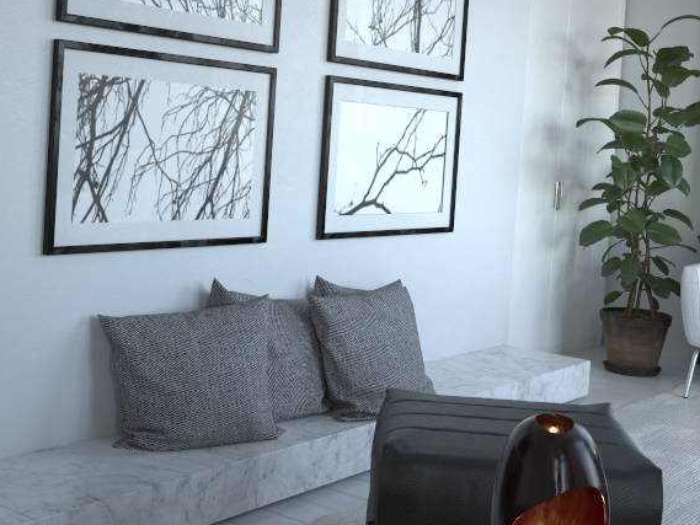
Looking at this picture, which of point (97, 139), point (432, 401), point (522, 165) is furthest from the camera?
point (522, 165)

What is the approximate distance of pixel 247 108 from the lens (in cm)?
313

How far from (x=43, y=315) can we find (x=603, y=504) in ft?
5.45

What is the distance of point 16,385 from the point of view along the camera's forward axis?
104 inches

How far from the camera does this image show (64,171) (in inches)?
104

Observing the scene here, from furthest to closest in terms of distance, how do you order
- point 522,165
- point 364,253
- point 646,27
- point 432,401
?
point 646,27 → point 522,165 → point 364,253 → point 432,401

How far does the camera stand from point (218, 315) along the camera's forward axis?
293 centimetres

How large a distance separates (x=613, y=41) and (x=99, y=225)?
3336mm

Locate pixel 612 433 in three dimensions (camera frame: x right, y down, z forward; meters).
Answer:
(0.56, 0.36, 2.35)

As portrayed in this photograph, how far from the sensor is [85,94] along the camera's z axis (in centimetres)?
267

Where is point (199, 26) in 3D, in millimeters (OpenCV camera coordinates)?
(-410, -644, 2937)

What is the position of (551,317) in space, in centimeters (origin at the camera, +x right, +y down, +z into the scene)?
(94, 25, 509)

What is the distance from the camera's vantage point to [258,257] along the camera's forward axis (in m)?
3.27

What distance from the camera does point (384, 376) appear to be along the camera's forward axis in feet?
10.6

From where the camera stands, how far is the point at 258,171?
3.20 meters

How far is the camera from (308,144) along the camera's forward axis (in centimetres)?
339

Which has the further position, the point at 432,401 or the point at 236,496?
the point at 236,496

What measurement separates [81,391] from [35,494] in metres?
0.43

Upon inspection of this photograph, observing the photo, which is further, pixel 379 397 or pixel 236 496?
pixel 379 397

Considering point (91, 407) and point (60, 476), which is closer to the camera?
point (60, 476)

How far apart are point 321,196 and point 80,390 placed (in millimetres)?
1027

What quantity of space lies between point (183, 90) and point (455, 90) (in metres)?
1.40

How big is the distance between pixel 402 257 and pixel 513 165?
827mm
